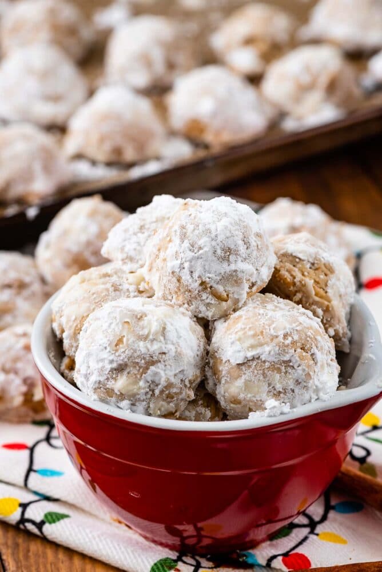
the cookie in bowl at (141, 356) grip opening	4 cm.
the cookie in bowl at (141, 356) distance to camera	32 cm.
